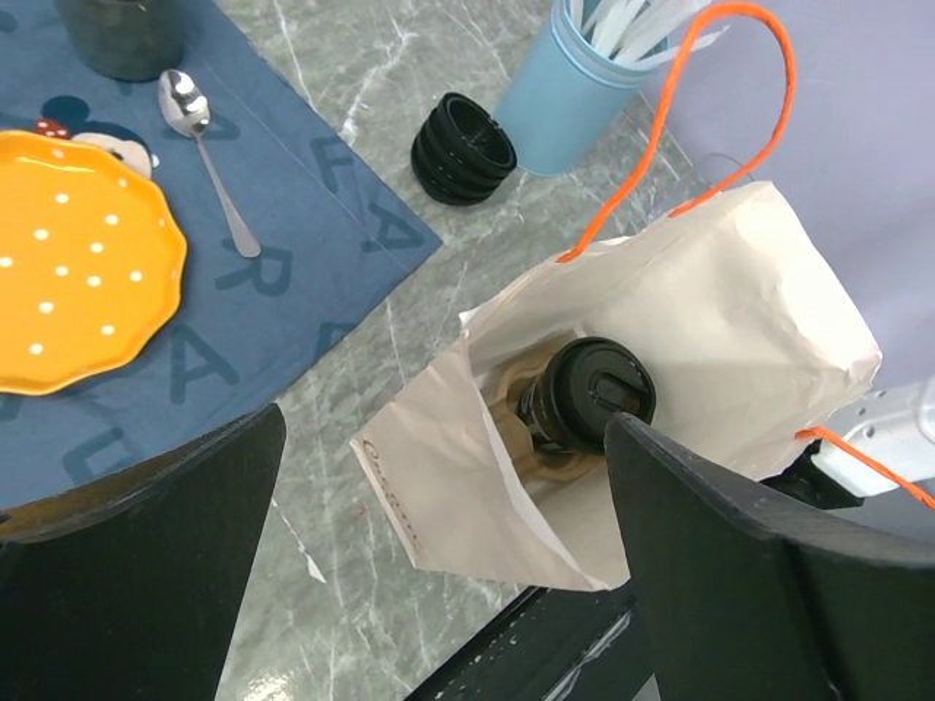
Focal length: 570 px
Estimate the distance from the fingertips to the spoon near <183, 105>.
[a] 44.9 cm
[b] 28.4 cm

a

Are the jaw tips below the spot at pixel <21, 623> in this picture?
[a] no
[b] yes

a

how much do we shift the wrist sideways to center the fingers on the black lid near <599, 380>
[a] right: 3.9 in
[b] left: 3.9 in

a

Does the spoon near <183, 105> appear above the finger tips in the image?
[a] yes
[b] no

a

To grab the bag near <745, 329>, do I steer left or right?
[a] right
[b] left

a

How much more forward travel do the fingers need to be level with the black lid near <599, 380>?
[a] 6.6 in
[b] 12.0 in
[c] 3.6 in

a

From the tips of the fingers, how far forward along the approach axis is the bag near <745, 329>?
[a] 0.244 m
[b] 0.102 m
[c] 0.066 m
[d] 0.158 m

d

